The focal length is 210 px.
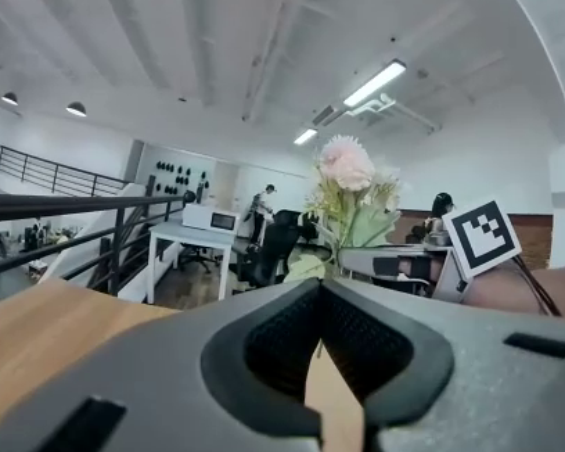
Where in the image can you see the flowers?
(348, 190)

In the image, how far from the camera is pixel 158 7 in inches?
73.12

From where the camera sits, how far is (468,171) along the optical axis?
7.006 feet

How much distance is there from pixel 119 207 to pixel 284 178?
181.36 inches

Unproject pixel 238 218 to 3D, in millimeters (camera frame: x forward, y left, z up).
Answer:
(2351, 485, 78)

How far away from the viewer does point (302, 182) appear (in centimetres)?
562.1

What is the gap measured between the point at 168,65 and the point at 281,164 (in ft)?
12.091

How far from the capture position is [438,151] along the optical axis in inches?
102.19

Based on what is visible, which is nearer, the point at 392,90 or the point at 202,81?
the point at 392,90

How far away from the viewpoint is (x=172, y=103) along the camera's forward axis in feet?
16.190

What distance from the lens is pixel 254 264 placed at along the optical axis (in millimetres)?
2062

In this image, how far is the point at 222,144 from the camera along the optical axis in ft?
17.911

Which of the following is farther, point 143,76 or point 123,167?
point 123,167

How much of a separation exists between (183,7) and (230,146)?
3.797 metres

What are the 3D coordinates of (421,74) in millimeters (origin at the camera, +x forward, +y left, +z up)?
(1673, -1598, 1710)

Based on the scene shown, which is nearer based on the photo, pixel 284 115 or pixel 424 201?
pixel 424 201

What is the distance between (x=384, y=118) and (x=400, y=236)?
7.935 ft

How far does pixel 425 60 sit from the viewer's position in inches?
67.18
